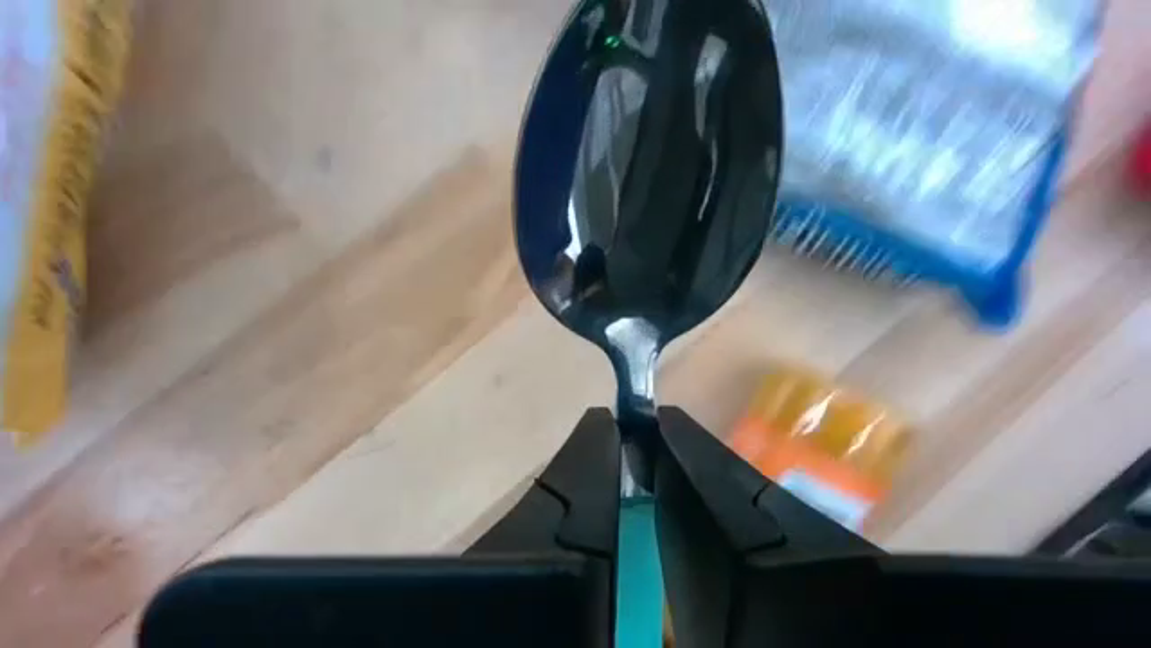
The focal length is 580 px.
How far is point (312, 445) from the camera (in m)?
0.16
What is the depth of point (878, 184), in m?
0.15
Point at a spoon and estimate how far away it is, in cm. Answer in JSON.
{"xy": [650, 155], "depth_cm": 9.2}
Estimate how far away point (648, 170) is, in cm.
9.2
